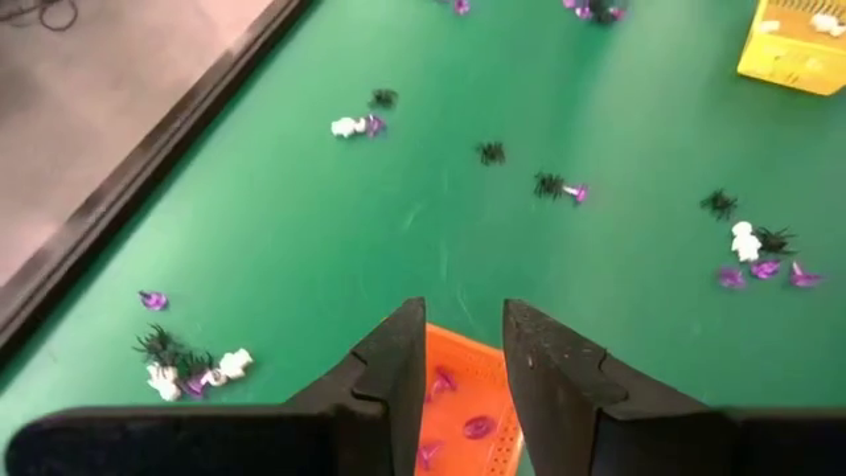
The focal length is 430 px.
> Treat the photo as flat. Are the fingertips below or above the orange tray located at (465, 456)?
Above
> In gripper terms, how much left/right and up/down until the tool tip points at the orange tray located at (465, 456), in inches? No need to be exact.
Right by 1 in, down by 8 in
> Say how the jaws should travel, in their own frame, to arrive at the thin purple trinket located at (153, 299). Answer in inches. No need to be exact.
Left by 10 in, down by 5 in, forward by 10 in
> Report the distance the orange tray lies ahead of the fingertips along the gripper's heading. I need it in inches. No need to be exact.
6 in
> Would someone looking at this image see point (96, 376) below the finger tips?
Yes
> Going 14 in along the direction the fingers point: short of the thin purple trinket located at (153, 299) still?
No
